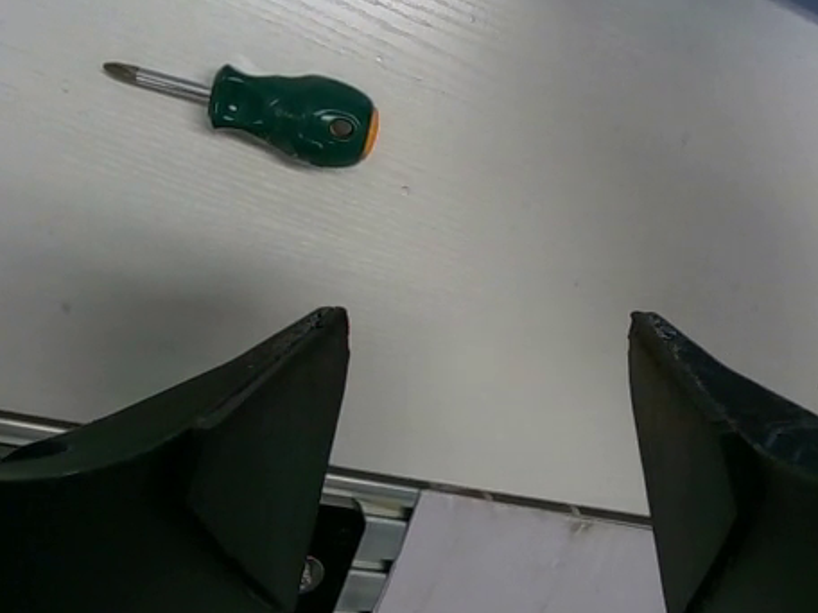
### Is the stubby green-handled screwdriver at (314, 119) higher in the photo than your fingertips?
Yes.

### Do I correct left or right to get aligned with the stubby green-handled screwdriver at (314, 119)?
Left.

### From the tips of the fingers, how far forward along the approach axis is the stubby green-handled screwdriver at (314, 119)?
11.9 cm.

